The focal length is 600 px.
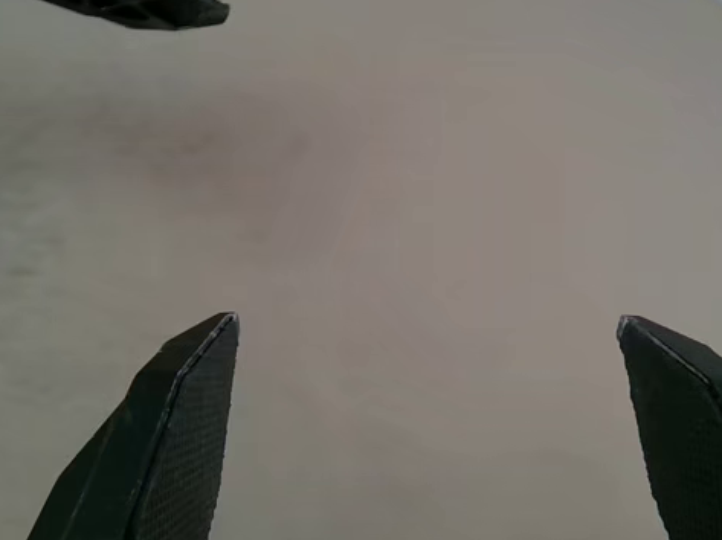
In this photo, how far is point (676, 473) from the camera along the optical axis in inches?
3.35

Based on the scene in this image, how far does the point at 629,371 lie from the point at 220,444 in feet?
0.23

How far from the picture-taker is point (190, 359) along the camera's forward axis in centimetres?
8.5

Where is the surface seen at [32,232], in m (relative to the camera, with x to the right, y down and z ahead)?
(-0.139, -0.016, 0.253)

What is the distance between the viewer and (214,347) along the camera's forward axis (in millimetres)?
93

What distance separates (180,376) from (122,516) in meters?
0.02

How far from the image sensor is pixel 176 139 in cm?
30.0

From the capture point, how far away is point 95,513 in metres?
0.06

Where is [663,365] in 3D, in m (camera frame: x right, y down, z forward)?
(0.045, 0.014, 0.090)

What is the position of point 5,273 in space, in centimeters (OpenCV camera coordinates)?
(-14.1, 0.1, 23.6)

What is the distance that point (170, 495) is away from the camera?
7.2 centimetres

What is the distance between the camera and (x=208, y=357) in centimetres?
9.0

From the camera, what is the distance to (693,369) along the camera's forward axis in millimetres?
82

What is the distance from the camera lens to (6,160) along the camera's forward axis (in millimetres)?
277
